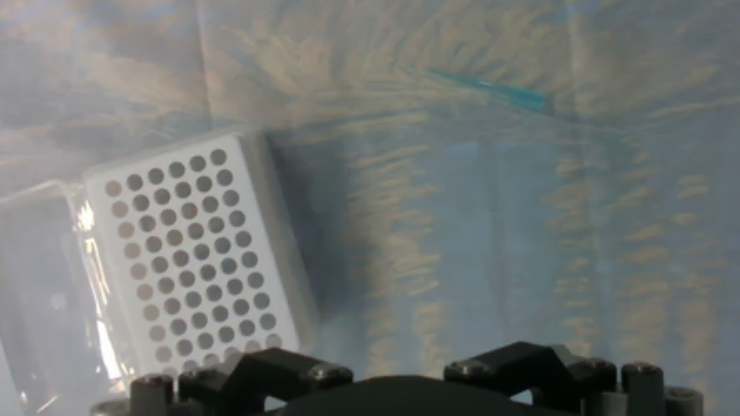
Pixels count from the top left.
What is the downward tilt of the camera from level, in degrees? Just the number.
84

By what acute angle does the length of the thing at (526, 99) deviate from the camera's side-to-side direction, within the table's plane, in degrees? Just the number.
18

